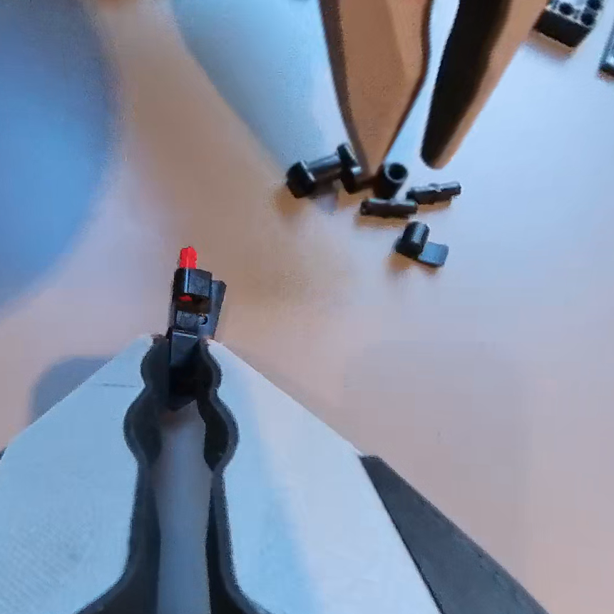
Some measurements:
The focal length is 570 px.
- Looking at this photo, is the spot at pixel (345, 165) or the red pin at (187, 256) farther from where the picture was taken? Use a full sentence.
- Looking at the spot at pixel (345, 165) and the red pin at (187, 256), the one further back is the spot at pixel (345, 165).
